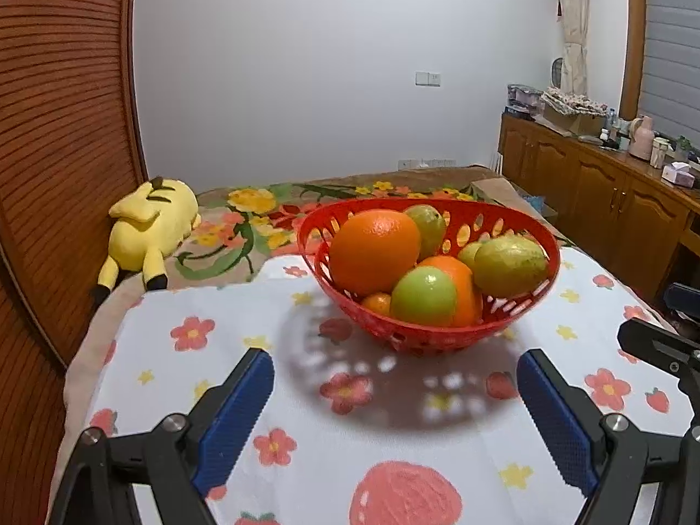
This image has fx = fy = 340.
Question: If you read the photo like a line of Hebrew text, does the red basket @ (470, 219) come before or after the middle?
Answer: before

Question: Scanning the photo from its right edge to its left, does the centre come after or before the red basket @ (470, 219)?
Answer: after

